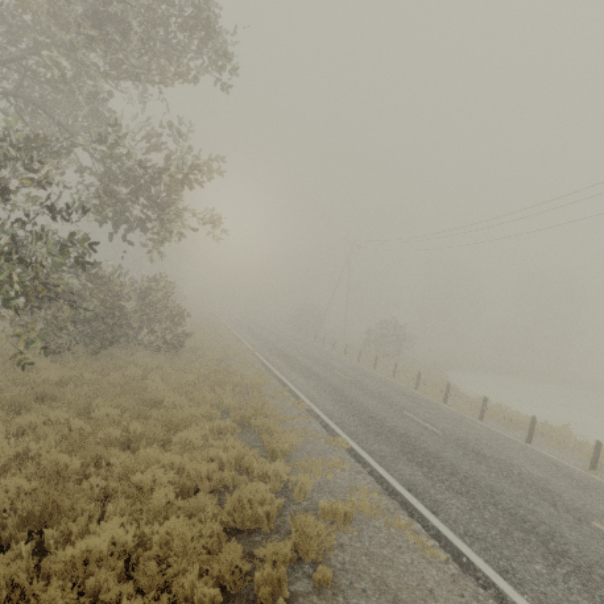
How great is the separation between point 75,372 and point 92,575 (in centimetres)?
872

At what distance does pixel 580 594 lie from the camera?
5.67 meters

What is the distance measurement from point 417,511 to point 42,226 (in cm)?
885

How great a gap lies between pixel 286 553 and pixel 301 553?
47cm

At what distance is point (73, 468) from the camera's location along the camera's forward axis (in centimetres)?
659

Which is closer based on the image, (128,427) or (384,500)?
(384,500)

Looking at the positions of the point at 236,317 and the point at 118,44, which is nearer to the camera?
the point at 118,44

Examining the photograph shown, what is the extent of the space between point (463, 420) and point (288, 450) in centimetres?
955

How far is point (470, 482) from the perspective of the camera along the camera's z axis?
9.29 metres

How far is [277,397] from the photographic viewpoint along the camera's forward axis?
14.8 m

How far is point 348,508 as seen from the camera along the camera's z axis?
22.7ft

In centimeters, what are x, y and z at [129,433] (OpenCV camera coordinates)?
(-384, 297, 918)

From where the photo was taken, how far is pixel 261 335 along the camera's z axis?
112 ft

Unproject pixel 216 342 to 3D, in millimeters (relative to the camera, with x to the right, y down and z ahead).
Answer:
(-5468, 2714, 27005)

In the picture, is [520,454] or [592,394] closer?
[520,454]

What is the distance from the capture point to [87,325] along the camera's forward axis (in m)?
15.9

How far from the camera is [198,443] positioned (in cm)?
863

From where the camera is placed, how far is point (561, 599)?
5.50 meters

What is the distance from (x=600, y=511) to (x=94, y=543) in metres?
10.1

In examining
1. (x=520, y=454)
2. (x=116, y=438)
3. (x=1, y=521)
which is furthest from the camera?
(x=520, y=454)

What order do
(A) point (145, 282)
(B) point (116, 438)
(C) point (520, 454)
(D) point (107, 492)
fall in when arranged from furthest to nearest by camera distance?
1. (A) point (145, 282)
2. (C) point (520, 454)
3. (B) point (116, 438)
4. (D) point (107, 492)

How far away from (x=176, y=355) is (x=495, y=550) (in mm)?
15794
